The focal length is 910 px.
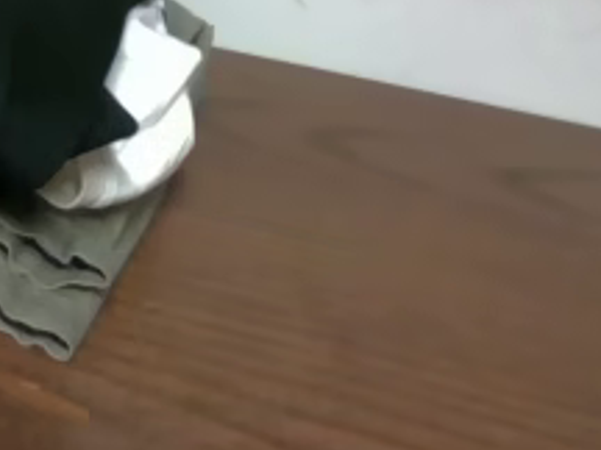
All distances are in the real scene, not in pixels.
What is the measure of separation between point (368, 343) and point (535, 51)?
0.30 metres

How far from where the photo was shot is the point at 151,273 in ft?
1.28

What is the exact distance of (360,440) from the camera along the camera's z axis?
0.34 meters

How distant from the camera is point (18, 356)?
1.084 feet

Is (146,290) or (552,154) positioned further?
(552,154)

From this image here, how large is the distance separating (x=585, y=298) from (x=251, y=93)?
8.94 inches

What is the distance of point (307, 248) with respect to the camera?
43.5 cm

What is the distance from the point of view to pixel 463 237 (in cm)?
48.0

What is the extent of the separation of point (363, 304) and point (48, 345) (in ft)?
0.47

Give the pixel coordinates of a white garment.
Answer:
(137,154)

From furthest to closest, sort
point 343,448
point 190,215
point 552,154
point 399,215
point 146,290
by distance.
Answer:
point 552,154
point 399,215
point 190,215
point 146,290
point 343,448

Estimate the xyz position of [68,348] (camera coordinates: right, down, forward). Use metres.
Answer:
(-0.087, 0.046, 0.333)

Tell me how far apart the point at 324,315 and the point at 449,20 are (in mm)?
275

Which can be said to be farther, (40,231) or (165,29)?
(165,29)

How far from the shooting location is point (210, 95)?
21.35 inches

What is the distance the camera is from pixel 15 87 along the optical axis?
321mm

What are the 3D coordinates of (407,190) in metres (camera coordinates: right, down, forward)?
(0.057, -0.020, 0.507)

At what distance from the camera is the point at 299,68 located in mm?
604
